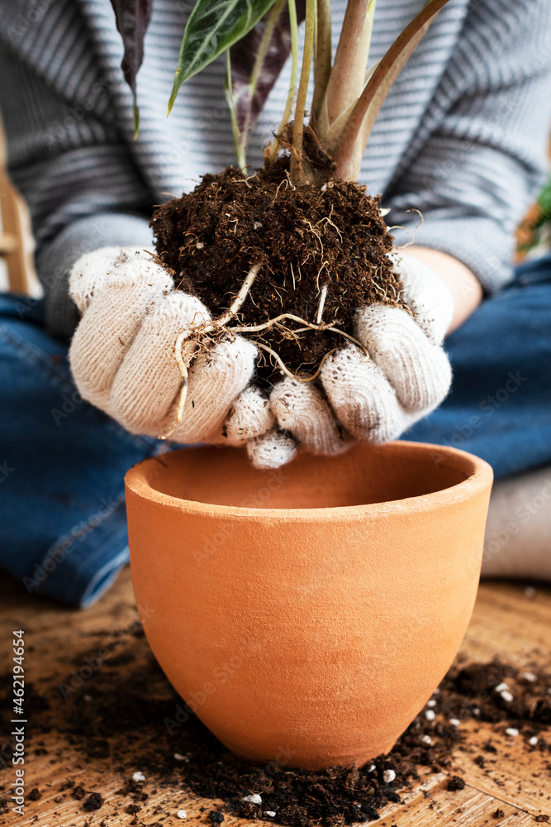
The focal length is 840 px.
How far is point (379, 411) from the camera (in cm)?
36.0
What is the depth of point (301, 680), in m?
0.340
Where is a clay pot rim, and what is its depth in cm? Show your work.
Position in the image: (330, 512)
Opposite edges: (127, 487), (491, 480)
Apparent size = sqrt((491 - 127)^2 + (487 - 480)^2) = 364 px
Actual size: about 15.0 cm
Distance from the camera = focal length * actual size / apparent size = 840 * 15.0 / 364 = 34.6 cm
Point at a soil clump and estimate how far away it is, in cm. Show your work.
Position in the image: (287, 252)
Opposite edges: (154, 215), (399, 297)
Apparent size = sqrt((399 - 154)^2 + (297 - 215)^2) = 258 px
Actual size: about 11.4 cm
Distance from the camera = focal length * actual size / apparent size = 840 * 11.4 / 258 = 37.1 cm
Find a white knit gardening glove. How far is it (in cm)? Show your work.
Position in the image: (372, 380)
Opposite edges: (256, 466), (451, 300)
Apparent size = sqrt((451 - 256)^2 + (466 - 300)^2) = 256 px
Actual size: about 11.1 cm
Distance from the camera = focal length * actual size / apparent size = 840 * 11.1 / 256 = 36.4 cm
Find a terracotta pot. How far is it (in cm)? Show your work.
Position in the image: (306, 590)
Opposite edges: (143, 613), (480, 563)
Apparent size = sqrt((480 - 143)^2 + (613 - 563)^2) = 341 px
Actual size: about 14.1 cm
Distance from the camera = focal length * actual size / apparent size = 840 * 14.1 / 341 = 34.7 cm
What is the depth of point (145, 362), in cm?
34.7
